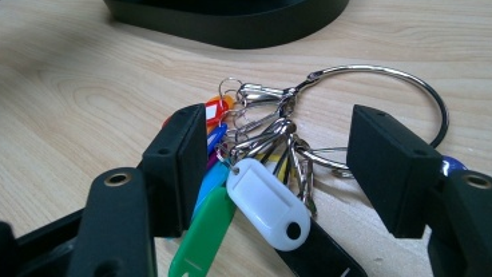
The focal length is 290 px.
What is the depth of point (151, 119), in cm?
20.4
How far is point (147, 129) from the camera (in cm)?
19.9
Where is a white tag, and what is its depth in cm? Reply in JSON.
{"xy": [273, 209], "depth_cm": 12.1}
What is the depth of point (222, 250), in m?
0.135
